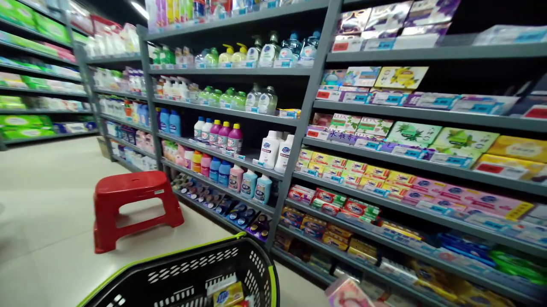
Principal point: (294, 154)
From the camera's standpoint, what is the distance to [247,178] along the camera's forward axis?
750mm

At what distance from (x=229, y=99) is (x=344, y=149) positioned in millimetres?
625

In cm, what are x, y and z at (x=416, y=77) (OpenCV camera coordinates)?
(31.4, -26.3, 34.5)

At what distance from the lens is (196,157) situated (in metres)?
0.922

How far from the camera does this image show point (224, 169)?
81.1 centimetres

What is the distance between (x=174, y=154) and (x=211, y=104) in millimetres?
706

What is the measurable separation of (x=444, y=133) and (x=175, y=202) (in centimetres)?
151.9

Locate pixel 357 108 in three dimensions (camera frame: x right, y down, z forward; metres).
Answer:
(0.199, -0.191, 0.427)

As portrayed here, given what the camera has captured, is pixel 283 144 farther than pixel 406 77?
Yes

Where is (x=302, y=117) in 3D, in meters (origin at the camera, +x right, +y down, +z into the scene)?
(0.024, -0.173, 0.485)

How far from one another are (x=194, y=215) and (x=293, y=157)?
44.20 inches

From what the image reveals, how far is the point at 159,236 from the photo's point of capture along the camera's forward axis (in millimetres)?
957

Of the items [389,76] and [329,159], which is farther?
[329,159]

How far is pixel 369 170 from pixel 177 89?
1.208 meters

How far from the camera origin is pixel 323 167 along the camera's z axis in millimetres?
538

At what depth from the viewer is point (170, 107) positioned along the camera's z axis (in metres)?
1.052

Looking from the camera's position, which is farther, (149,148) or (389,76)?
(149,148)

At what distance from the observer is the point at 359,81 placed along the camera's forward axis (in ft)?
1.316

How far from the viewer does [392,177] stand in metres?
0.450

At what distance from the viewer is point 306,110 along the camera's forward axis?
0.470 metres

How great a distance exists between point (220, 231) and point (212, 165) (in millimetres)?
683

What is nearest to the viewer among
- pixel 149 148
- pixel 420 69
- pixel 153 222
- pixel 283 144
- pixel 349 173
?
pixel 420 69

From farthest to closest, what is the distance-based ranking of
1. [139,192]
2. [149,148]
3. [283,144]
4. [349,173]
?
[149,148], [139,192], [283,144], [349,173]
